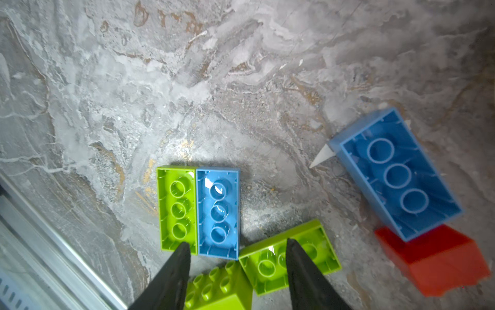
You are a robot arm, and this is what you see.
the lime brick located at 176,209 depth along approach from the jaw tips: 4.3 centimeters
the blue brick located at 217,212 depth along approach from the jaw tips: 3.8 centimeters
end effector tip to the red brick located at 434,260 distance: 10.4 centimeters
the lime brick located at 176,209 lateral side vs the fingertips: left
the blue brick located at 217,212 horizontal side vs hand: left
